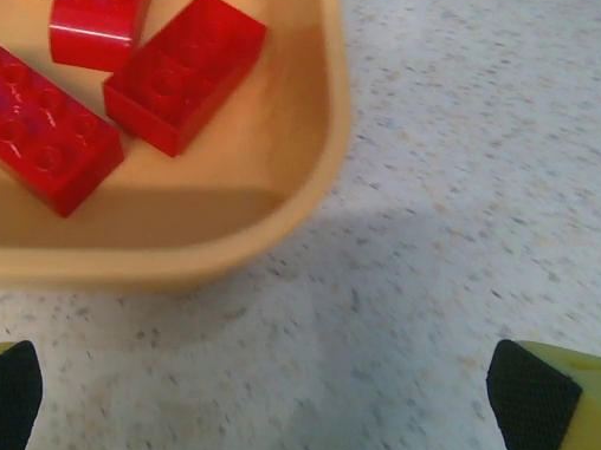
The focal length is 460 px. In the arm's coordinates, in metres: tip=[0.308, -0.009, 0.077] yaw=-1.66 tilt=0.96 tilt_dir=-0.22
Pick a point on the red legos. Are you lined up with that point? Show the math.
Red legos: pixel (32, 124)
Spot straight below the gripper: (230, 394)
Error right in the image ≈ -0.071 m
Error up in the image ≈ 0.081 m
Image right, in the arm's axes = (cos(yaw), sin(yaw)) = (cos(-1.66), sin(-1.66)) = (-0.089, -0.996)
Image up, in the arm's axes = (-sin(yaw), cos(yaw)) = (0.996, -0.089)
Move = error right * image right + error up * image up = -0.071 * (-0.089, -0.996) + 0.081 * (0.996, -0.089) = (0.087, 0.064) m
Target = tip + move = (0.308, -0.009) + (0.087, 0.064) = (0.395, 0.055) m
Length of the move = sqrt(0.087^2 + 0.064^2) = 0.108 m
Lined up (within 0.02 m)? 0.108 >= 0.02, so no
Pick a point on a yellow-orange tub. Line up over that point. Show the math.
Yellow-orange tub: pixel (174, 227)
Spot straight below the gripper: (230, 394)
Error right in the image ≈ -0.022 m
Error up in the image ≈ 0.055 m
Image right, in the arm's axes = (cos(yaw), sin(yaw)) = (cos(-1.66), sin(-1.66)) = (-0.089, -0.996)
Image up, in the arm's axes = (-sin(yaw), cos(yaw)) = (0.996, -0.089)
Move = error right * image right + error up * image up = -0.022 * (-0.089, -0.996) + 0.055 * (0.996, -0.089) = (0.057, 0.017) m
Target = tip + move = (0.308, -0.009) + (0.057, 0.017) = (0.365, 0.008) m
Length of the move = sqrt(0.057^2 + 0.017^2) = 0.059 m
Lined up to begin with (within 0.02 m)? 0.059 >= 0.02, so no
